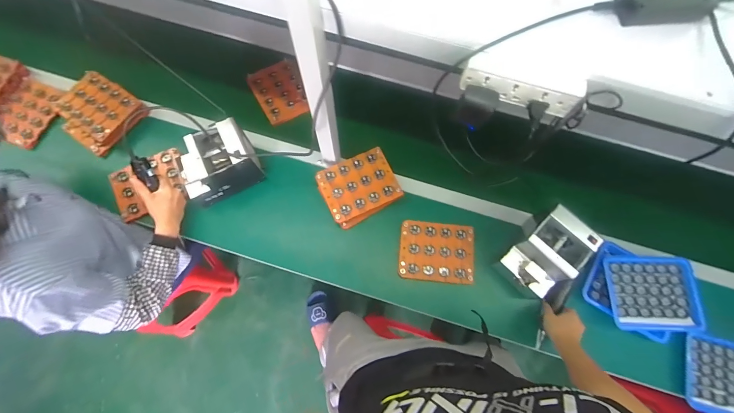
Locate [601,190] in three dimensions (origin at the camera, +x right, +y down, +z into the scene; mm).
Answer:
(754, -51, 1067)

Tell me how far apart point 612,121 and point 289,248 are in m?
1.013

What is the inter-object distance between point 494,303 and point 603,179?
540mm

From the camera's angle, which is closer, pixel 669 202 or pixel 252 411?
pixel 669 202

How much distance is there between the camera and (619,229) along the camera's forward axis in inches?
44.68

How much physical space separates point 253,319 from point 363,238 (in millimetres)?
874

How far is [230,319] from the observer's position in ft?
5.232

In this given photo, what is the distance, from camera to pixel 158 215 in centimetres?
80.7

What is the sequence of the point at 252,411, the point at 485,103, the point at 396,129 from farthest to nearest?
the point at 252,411 > the point at 396,129 > the point at 485,103

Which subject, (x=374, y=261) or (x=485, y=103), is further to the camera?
(x=374, y=261)

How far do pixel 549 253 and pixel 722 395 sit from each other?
0.564m

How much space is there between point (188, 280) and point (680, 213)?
1605mm

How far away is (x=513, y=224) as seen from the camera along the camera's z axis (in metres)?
0.909

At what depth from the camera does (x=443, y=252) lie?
2.829 ft

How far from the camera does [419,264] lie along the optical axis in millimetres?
857

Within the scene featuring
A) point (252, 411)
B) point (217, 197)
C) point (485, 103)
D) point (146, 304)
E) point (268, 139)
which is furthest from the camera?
point (252, 411)

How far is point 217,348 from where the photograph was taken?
1.570 m

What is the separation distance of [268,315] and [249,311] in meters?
0.103

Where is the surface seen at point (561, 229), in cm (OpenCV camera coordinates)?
(45.5, 5.3, 77.5)

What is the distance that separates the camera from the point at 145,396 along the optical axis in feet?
4.978

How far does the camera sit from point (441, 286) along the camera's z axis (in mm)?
980

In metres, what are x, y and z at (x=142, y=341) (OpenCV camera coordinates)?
(-1.071, 0.643, 1.579)
